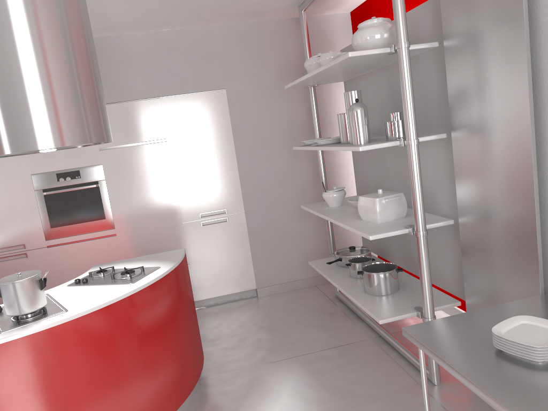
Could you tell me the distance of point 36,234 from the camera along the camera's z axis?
13.8 ft

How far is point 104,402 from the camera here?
2315mm

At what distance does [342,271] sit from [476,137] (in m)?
1.68

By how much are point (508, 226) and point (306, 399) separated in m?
1.50

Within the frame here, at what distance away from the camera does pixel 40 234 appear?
420 cm

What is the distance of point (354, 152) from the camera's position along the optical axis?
167 inches

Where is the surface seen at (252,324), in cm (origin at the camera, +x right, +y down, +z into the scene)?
(-18, 101, 406)

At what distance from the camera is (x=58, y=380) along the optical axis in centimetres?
217

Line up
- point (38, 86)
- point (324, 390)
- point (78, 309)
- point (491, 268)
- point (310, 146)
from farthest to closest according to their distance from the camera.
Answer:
point (310, 146), point (324, 390), point (491, 268), point (78, 309), point (38, 86)

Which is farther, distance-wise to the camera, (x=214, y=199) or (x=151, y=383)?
(x=214, y=199)

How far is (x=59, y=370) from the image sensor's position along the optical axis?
2167 millimetres

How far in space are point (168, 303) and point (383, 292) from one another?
1.40 m

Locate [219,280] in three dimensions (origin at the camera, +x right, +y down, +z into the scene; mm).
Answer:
(-526, 723, 4598)

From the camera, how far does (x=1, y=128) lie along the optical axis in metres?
2.11

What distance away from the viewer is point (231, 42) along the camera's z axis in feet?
14.3

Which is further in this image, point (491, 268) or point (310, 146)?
point (310, 146)

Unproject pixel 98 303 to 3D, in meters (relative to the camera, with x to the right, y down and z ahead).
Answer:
(-0.86, 0.48, 2.33)

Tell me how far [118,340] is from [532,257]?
2025mm

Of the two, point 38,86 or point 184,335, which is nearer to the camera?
point 38,86

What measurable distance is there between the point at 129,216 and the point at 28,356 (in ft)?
7.67

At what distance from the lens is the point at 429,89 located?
9.51ft

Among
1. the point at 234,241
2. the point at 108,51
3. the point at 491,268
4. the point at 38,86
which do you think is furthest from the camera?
the point at 234,241

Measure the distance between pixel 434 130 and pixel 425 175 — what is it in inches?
12.9
